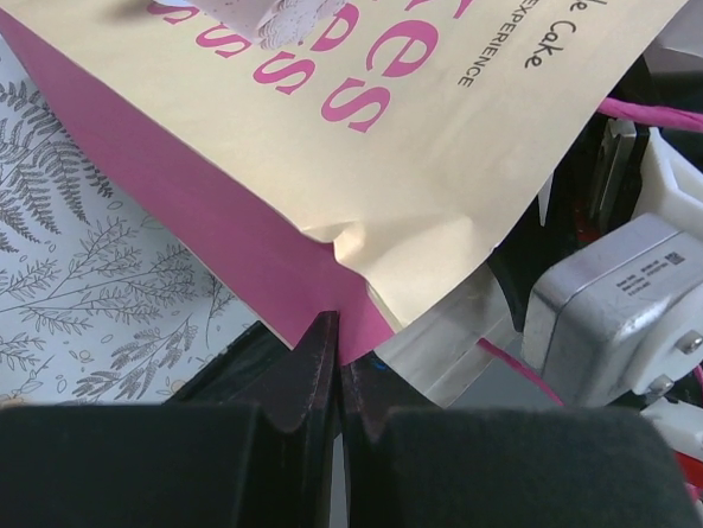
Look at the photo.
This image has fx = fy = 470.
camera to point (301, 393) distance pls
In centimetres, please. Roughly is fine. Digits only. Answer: 8
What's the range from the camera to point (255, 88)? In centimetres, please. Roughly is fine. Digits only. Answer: 15
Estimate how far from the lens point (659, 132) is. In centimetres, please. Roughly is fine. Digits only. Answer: 14
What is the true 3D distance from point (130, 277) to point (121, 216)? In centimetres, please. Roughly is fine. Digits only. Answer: 4
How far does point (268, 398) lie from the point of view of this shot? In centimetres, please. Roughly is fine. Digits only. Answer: 8
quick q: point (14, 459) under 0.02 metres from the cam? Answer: no
